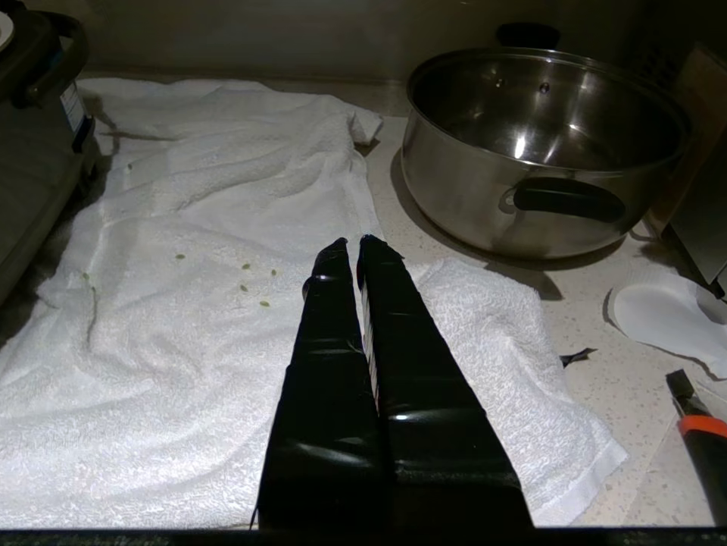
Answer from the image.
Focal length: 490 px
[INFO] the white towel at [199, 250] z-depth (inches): 17.1
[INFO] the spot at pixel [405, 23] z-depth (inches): 24.1
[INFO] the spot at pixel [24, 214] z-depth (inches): 14.1
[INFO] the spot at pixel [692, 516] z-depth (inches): 12.5
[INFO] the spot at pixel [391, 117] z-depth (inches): 25.0
